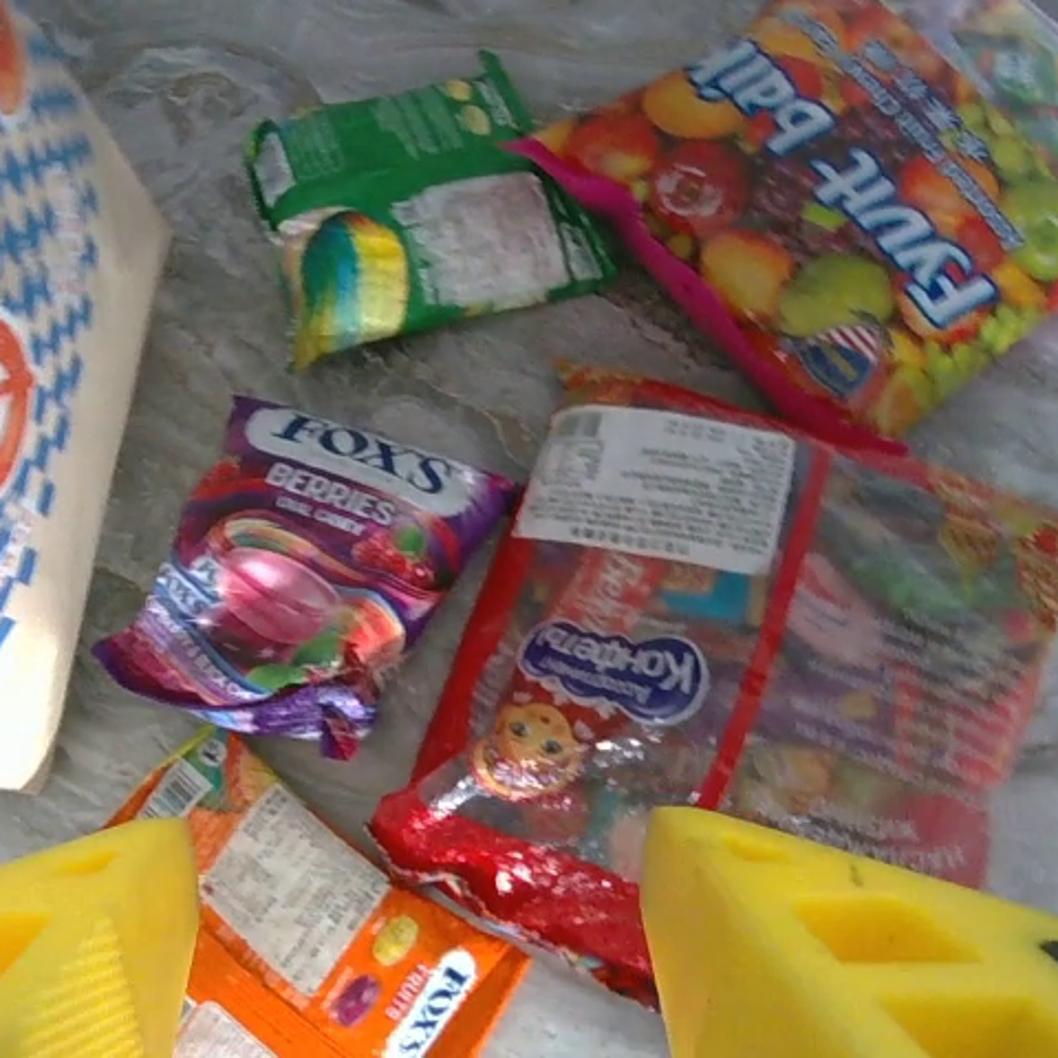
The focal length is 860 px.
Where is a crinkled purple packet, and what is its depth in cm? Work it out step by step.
Pixel: (298, 574)
Opposite edges: (222, 726), (382, 437)
Size in pixels = √((382 − 222)² + (726 − 437)²) = 330 px
True size ≈ 13.2 cm
Depth = focal length × true size / size in pixels = 860 × 13.2 / 330 = 34.4 cm
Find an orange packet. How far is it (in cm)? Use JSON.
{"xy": [320, 926], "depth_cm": 30.2}
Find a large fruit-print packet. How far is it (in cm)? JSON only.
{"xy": [825, 166], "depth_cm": 35.1}
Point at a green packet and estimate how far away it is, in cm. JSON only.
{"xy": [417, 208], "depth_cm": 38.7}
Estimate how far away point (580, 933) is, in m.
0.292
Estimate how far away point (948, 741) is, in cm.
28.4
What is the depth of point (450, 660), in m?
0.358
